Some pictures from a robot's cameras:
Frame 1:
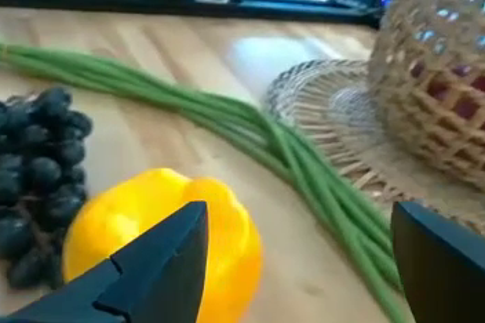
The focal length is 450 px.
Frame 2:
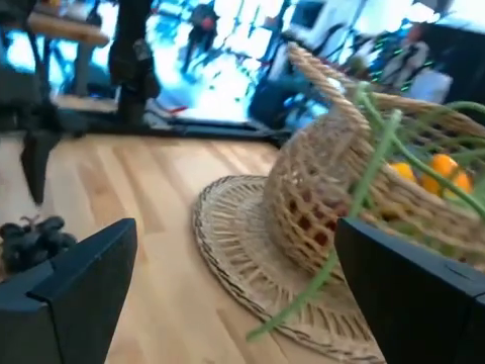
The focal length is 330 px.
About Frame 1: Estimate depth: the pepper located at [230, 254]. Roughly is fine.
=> 18 cm.
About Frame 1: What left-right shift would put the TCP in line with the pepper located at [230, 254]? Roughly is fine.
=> Left 3 cm.
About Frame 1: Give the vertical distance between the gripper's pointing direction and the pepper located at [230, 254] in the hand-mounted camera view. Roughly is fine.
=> Down 4 cm.
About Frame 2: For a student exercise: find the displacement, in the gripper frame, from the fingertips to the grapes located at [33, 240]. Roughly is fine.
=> Left 18 cm, down 10 cm, forward 17 cm.
